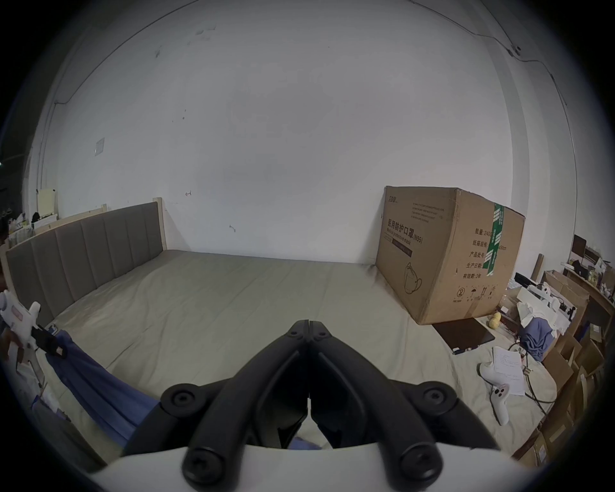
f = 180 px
1. Estimate how far from the lens the surface at (198,225) is. No need to be exact. Say it as you would aloud.
One hundred eight centimetres
2. what depth is the surface at (225,348) at
No need to be exact. Say it as you would aloud.
Forty-two centimetres
3. quick q: the surface at (272,330) farther from cam than the surface at (317,108)?
Nope
4. Quick one: depth of the surface at (212,231)? No need to be exact. Say it as you would aloud.
One hundred nine centimetres
5. What depth does the camera see the surface at (393,241) at? No need to be exact. Say it as you would aloud.
Eighty-nine centimetres
6. Distance of the surface at (338,278) from the lens? No need to be exact. Say it as you would aloud.
Ninety centimetres
